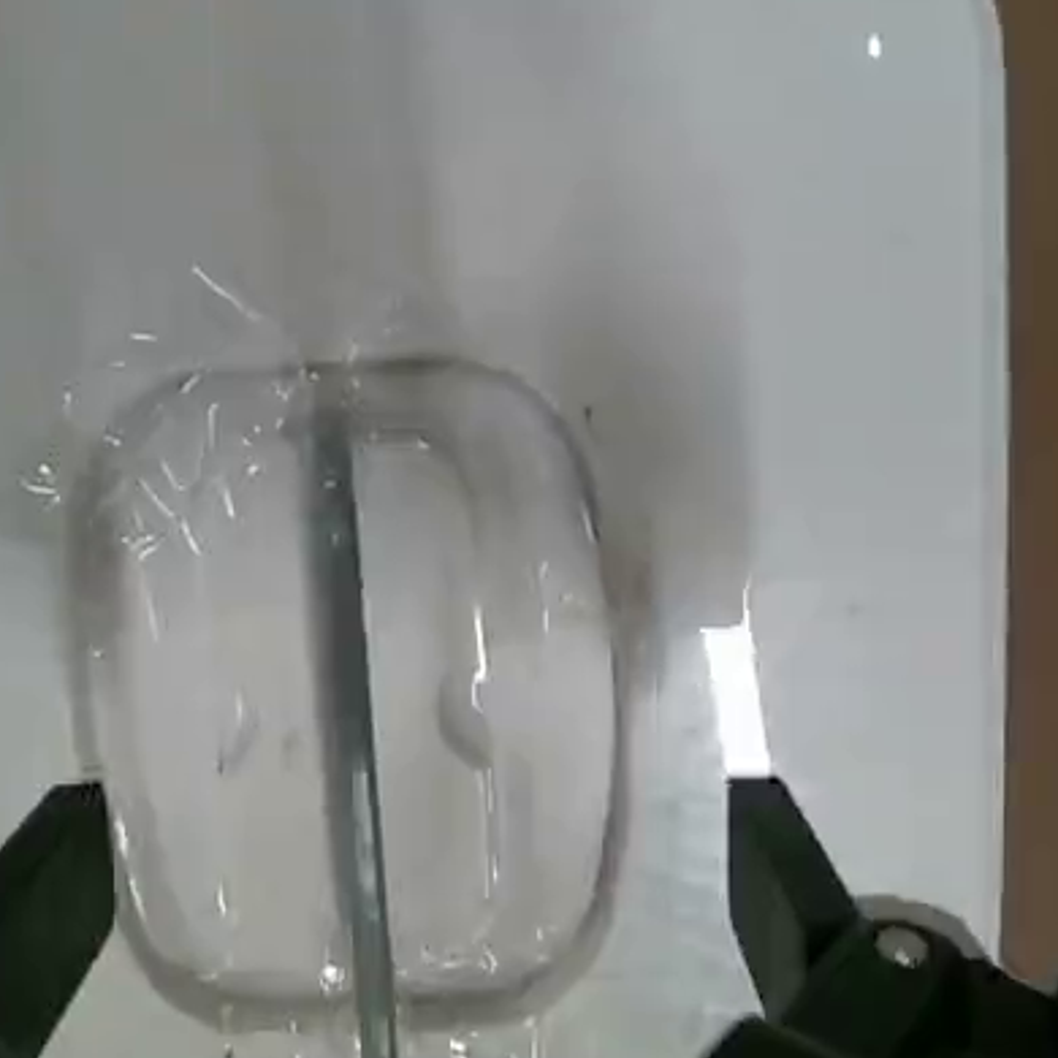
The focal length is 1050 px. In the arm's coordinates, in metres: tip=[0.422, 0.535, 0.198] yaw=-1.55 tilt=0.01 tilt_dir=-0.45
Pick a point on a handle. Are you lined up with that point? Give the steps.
Handle: pixel (340, 701)
Spot straight below the gripper: (436, 726)
Offset right in the picture ≈ -0.017 m
Offset up in the picture ≈ 0.004 m
Picture right, in the arm's axes = (cos(yaw), sin(yaw)) = (cos(-1.55), sin(-1.55)) = (0.021, -1.000)
Picture up, in the arm's axes = (-sin(yaw), cos(yaw)) = (1.000, 0.021)
Move = offset right × picture right + offset up × picture up = -0.017 × (0.021, -1.000) + 0.004 × (1.000, 0.021) = (0.004, 0.017) m
New position = tip + move = (0.422, 0.535) + (0.004, 0.017) = (0.426, 0.552) m
Length of the move = √(0.004² + 0.017²) = 0.017 m
Lined up (within 0.02 m)? 0.017 < 0.02, so yes
